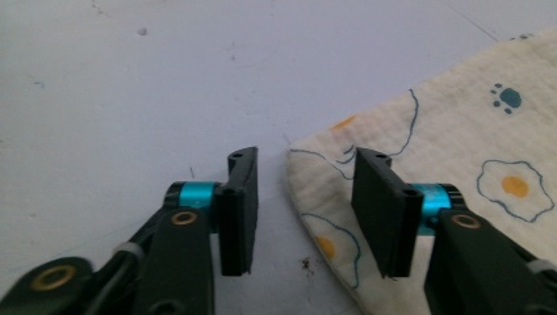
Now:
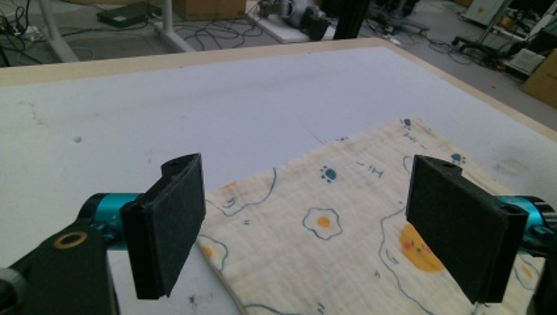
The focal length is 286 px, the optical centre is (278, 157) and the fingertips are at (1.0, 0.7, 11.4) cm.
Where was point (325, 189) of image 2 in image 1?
[504, 126]
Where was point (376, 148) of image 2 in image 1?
out of view
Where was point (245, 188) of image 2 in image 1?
[370, 128]
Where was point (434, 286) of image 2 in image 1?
out of view
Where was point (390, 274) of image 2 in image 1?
out of view
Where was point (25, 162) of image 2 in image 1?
[85, 59]
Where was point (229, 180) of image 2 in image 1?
[343, 114]
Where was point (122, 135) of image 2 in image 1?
[196, 26]
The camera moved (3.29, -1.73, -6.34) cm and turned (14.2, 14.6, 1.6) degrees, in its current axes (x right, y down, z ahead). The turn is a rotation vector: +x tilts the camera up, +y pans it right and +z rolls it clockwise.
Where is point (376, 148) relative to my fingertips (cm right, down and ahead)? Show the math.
In image 1: out of view, so can't triangulate
Depth by eye ≈ 28.8 cm
Right of the camera = (x - centre x) · depth / focal length = (376 - 278) · 28.8 / 286 = 9.9 cm
Down from the camera = (y - centre y) · depth / focal length = (148 - 157) · 28.8 / 286 = -0.9 cm
Offset = (right, down, depth) - fingertips = (9.9, -0.9, 28.8) - (1.0, 0.7, 11.4) = (8.9, -1.6, 17.4) cm
Between the fingers? no
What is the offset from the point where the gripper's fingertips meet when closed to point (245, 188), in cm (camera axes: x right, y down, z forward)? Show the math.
In image 1: (370, 128)
Lens distortion: small
Without the rotation = (370, 128) rotated by (-14.2, -14.6, -1.6) degrees = (294, 198)
Disparity in x = 294 - 245 = 49 px
Pixels from centre = 294 - 278 = 16 px
Depth = (focal length · move right - pixels from centre · move ahead) / disparity = (286 · 3.29 - 16 · (-6.34)) / 49 = (940.94 - (-101.44)) / 49 = 1042.38 / 49 = 21.3 cm
Right of the camera = (x - centre x) · depth / focal length = (245 - 278) · 21.3 / 286 = -2.5 cm
Down from the camera = (y - centre y) · depth / focal length = (188 - 157) · 21.3 / 286 = 2.3 cm
Offset = (right, down, depth) - fingertips = (-2.5, 2.3, 21.3) - (1.0, 0.7, 11.4) = (-3.5, 1.6, 9.9) cm
Between the fingers? no
